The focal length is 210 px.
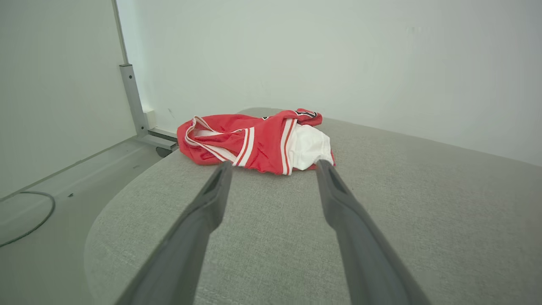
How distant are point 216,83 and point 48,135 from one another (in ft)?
1.886

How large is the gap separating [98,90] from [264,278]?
35.20 inches

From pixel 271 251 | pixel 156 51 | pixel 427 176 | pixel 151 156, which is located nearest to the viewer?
pixel 271 251

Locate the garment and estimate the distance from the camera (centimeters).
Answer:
(258, 142), 31.1 centimeters

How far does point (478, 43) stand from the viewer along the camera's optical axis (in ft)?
1.630

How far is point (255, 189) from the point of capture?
0.285 meters

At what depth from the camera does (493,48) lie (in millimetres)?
491

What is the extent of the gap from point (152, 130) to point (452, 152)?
1108mm

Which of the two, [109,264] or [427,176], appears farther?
[427,176]

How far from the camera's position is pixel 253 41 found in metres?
0.679

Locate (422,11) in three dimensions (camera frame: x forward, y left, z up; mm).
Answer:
(510, -399, 392)

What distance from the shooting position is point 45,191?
687 mm

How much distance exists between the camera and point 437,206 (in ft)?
0.879

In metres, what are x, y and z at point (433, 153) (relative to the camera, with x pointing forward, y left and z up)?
(0.394, -0.323, 0.016)

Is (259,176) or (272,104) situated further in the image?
(272,104)

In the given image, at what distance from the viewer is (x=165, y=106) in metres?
0.922

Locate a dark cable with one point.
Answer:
[53,205]

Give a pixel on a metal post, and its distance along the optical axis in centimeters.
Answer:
[133, 101], 84.1 centimeters

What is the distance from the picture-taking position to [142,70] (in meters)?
0.875

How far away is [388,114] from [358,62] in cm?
18.7
